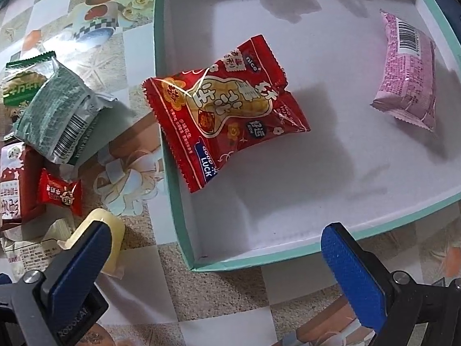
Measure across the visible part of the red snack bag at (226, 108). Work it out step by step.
Physical size: about 8.5 cm
Edges: (165, 137), (286, 80)
Size in the image = sqrt((286 - 165)^2 + (137 - 80)^2) = 134 px
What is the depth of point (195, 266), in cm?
13.6
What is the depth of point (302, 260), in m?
0.16
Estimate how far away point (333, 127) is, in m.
0.17
